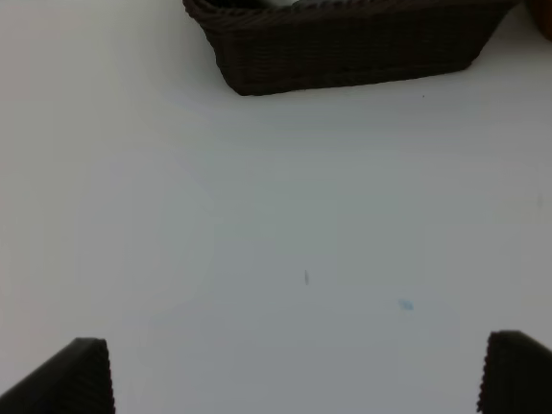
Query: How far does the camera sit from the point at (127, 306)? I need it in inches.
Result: 16.3
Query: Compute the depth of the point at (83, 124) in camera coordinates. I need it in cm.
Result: 51.8
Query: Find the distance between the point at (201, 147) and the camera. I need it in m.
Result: 0.506
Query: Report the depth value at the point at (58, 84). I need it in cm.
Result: 54.7
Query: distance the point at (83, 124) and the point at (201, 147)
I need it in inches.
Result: 4.2
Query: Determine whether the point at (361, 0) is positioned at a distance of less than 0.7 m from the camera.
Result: yes
